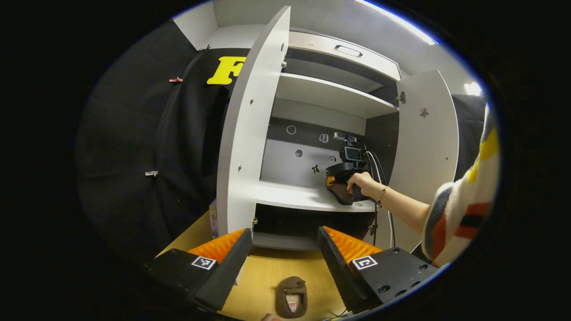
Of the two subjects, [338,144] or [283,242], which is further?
[338,144]

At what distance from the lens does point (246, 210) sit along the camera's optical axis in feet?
0.92

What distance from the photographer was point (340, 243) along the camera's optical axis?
0.332ft

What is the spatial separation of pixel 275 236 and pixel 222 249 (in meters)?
0.47

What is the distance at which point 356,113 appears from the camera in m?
0.59

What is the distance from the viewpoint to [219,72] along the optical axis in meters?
0.68

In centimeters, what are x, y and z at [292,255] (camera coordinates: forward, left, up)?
(51.3, -3.7, -46.4)

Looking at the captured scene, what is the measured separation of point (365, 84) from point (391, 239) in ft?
2.44

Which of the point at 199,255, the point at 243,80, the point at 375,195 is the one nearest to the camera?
the point at 199,255

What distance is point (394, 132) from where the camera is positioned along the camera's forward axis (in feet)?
1.39

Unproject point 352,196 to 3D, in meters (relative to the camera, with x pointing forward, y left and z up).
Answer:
(0.432, -0.228, -0.126)

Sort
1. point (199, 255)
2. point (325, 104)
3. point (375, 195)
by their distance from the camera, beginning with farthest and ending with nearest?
1. point (325, 104)
2. point (375, 195)
3. point (199, 255)

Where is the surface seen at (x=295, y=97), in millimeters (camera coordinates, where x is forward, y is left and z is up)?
(558, -48, 326)

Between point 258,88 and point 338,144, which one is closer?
point 258,88

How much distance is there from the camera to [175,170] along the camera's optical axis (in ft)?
2.41

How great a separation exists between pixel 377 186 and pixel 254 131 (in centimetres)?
33.8

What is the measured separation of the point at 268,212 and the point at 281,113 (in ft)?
1.83

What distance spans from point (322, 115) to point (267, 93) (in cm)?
44.2

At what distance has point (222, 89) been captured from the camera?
712 mm

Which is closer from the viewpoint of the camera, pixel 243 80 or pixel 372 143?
pixel 243 80

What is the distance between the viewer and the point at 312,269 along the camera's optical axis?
423 mm

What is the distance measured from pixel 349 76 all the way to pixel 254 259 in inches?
38.91

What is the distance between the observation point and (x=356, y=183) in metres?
0.39
